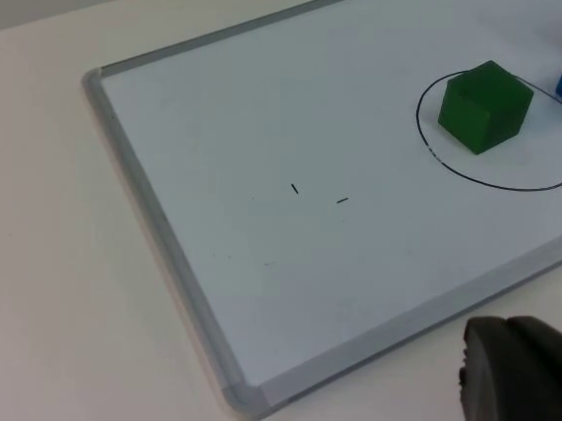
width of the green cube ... 7.8 centimetres
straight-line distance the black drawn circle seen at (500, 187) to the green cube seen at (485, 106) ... 6.7 centimetres
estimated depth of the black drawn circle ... 49.7 centimetres
